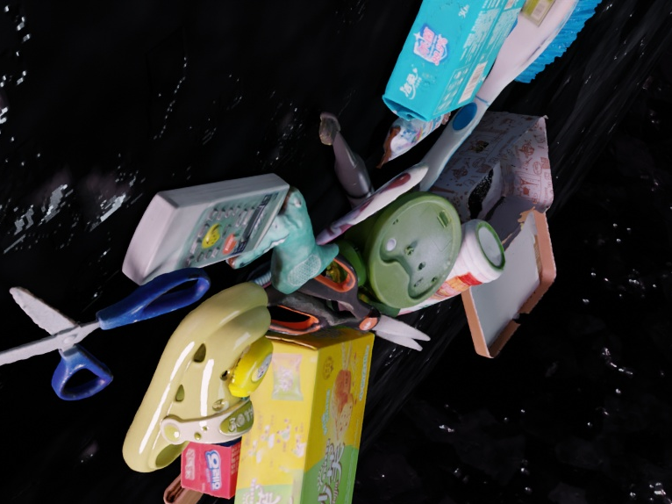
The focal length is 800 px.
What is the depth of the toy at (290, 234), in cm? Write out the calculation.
Endpoints: (299, 190), (233, 267)
Real size ≈ 7.6 cm
Apparent size = sqrt((299 - 233)^2 + (267 - 190)^2) = 101 px
Distance = focal length * real size / apparent size = 800 * 7.6 / 101 = 60.2 cm
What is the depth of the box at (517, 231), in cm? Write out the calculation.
Endpoints: (483, 118), (506, 343)
Real size ≈ 27.7 cm
Apparent size = sqrt((506 - 483)^2 + (343 - 118)^2) = 226 px
Distance = focal length * real size / apparent size = 800 * 27.7 / 226 = 98.1 cm
